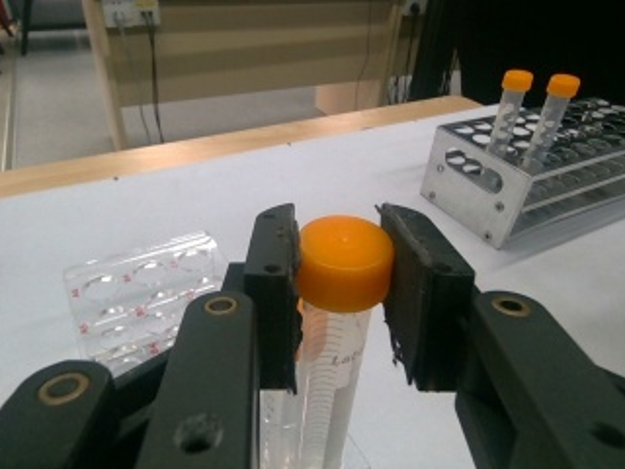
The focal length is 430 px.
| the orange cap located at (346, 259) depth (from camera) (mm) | 95 |
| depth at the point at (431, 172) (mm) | 415 |
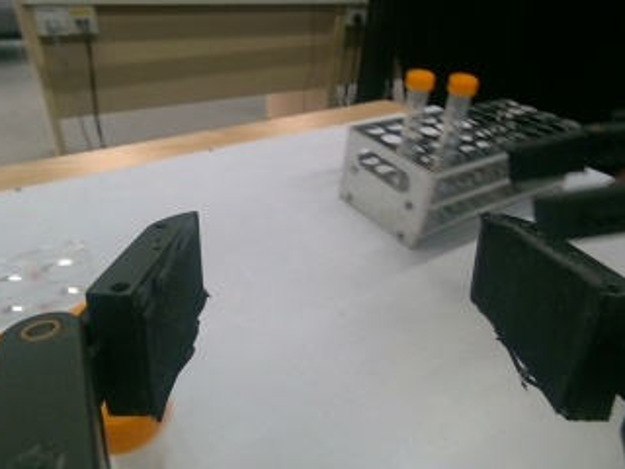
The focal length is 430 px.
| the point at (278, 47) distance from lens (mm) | 1689 |
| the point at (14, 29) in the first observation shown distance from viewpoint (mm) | 3288 |
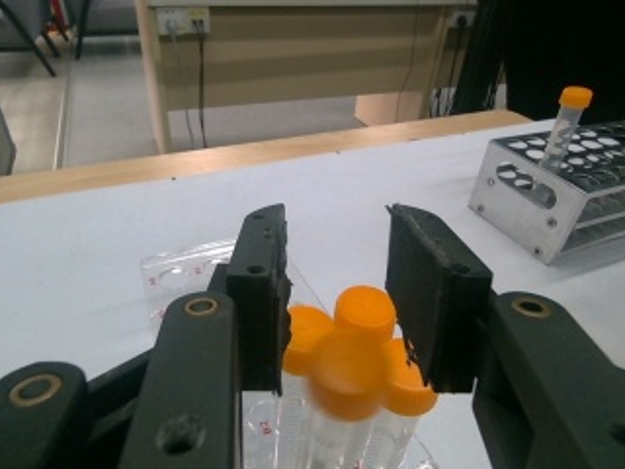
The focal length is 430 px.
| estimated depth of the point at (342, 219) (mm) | 406 |
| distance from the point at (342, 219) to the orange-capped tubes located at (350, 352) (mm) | 280 |
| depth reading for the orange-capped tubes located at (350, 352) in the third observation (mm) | 131 |
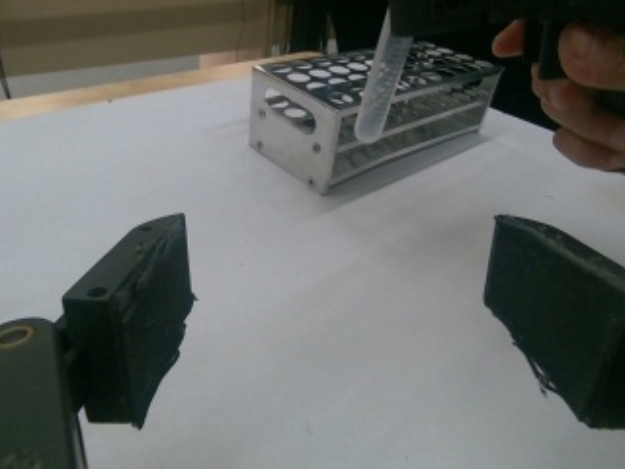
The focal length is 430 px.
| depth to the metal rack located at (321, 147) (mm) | 323 |
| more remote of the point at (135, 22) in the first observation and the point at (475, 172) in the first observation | point at (135, 22) in the first observation |
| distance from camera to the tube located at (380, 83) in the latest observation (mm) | 217 |
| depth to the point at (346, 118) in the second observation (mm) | 669 |
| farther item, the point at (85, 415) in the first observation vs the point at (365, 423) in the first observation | point at (365, 423) in the first observation |
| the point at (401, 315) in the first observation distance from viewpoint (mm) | 91 |
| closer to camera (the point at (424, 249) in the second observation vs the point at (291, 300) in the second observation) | point at (291, 300) in the second observation |
